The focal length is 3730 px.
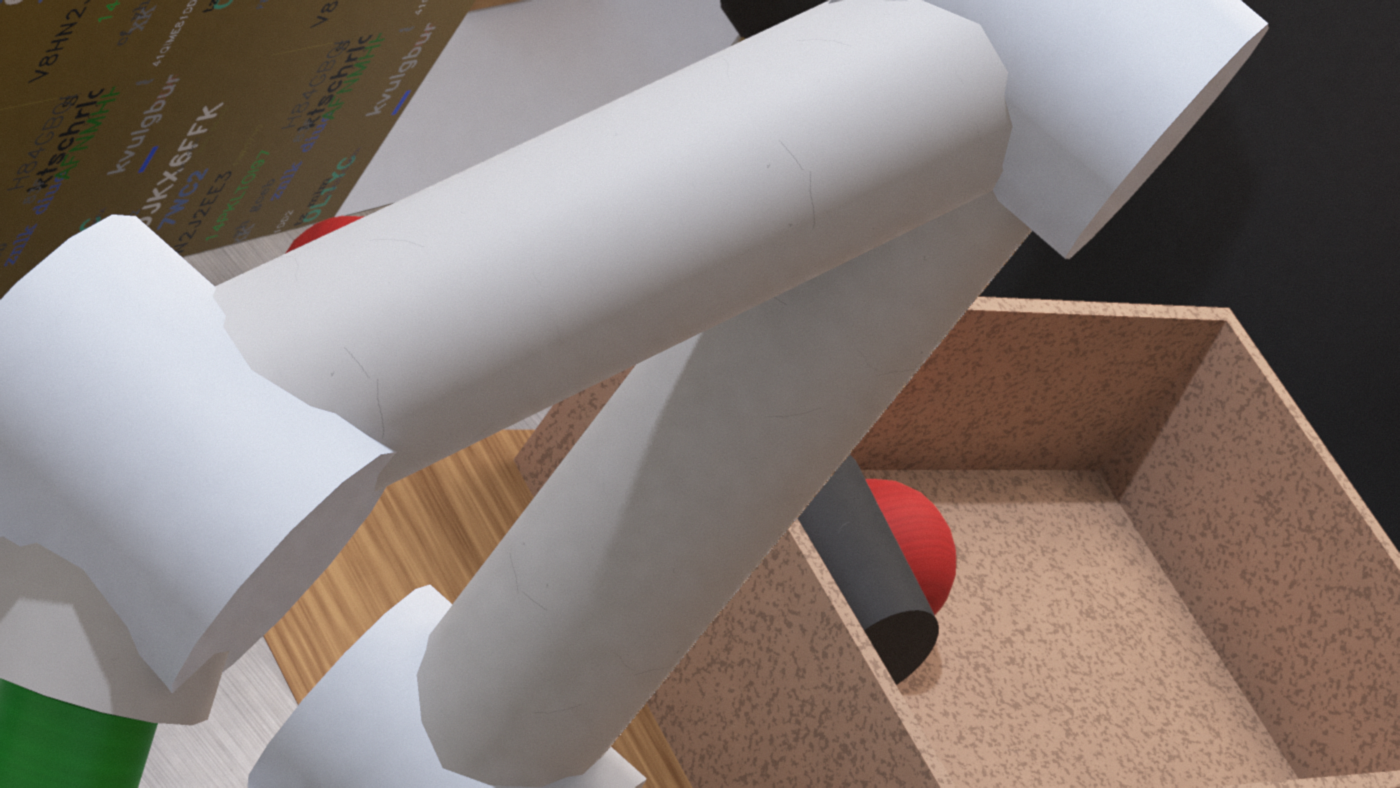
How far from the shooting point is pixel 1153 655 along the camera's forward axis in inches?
73.96

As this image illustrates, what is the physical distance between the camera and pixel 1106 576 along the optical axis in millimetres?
1906

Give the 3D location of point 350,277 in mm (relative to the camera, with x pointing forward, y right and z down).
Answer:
(1085, -102, -34)

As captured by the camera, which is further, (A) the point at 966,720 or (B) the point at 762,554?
(A) the point at 966,720

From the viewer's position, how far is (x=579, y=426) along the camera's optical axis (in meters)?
1.683

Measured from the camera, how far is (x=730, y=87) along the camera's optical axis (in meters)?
1.121

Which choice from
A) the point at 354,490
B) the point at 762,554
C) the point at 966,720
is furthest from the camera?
the point at 966,720

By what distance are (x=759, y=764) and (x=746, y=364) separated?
1.366 ft

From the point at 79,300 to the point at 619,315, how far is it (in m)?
0.159

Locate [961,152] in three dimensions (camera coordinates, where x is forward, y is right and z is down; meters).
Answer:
(1.136, 0.080, -0.074)

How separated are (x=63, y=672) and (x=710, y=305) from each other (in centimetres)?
22.1

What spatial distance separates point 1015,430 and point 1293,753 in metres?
0.214

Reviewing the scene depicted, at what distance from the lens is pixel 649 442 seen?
1235mm

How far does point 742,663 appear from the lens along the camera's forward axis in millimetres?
1600

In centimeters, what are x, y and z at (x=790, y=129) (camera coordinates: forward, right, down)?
(111.6, 2.7, -7.9)

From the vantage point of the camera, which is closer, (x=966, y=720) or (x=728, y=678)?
(x=728, y=678)

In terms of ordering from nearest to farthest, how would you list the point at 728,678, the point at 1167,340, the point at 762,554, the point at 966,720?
the point at 762,554 → the point at 728,678 → the point at 966,720 → the point at 1167,340

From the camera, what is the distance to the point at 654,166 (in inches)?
43.55

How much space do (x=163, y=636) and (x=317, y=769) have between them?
0.855 ft

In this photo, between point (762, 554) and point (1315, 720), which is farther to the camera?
point (1315, 720)

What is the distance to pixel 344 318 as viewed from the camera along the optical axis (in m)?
1.078

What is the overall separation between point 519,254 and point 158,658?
0.157m

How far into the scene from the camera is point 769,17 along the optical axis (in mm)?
1840
